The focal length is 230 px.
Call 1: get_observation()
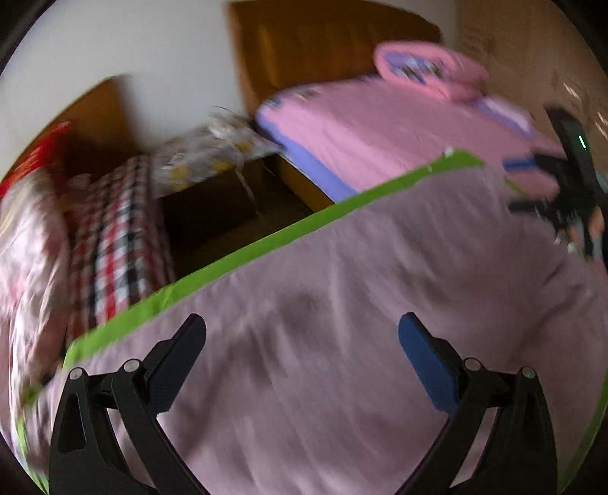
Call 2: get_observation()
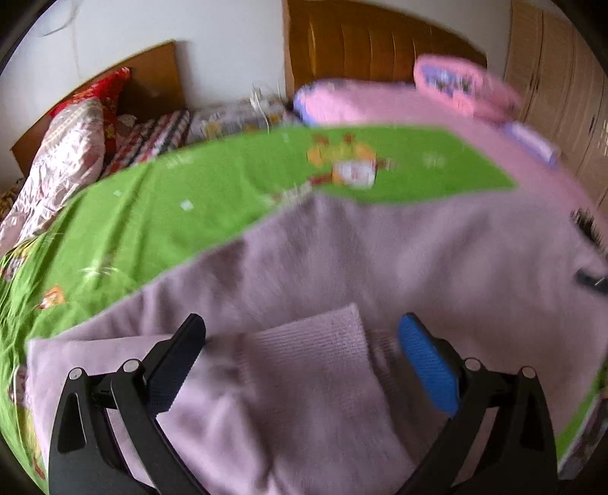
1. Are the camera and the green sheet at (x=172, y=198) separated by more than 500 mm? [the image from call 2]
No
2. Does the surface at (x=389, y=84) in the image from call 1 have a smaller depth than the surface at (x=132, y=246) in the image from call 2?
No
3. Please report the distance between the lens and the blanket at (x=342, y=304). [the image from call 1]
About 211 mm
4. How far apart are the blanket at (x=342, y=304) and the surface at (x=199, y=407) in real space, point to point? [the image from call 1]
About 163 mm
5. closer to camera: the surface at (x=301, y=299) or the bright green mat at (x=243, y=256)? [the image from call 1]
The surface at (x=301, y=299)
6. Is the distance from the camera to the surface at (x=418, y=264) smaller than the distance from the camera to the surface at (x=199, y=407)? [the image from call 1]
No
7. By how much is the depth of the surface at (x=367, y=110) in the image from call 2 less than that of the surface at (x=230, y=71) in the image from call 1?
227 mm
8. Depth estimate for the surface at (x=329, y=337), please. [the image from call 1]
About 194 mm
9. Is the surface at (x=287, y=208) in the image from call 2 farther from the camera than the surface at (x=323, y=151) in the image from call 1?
No
